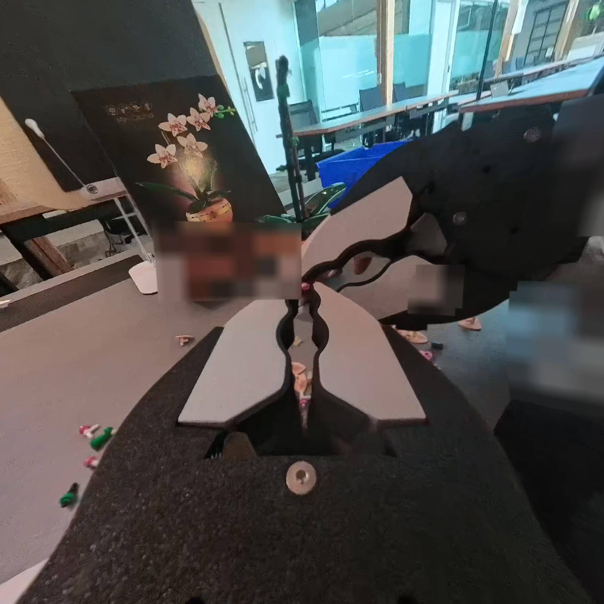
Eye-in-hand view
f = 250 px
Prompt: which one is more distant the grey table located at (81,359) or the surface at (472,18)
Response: the surface at (472,18)

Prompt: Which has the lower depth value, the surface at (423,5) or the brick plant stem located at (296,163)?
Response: the brick plant stem located at (296,163)

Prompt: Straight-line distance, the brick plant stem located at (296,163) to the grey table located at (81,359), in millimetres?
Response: about 346 mm

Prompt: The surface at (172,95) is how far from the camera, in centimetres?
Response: about 33.8 cm

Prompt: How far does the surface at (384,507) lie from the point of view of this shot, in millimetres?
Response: about 45 mm

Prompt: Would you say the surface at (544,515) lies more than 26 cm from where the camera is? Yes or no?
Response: no

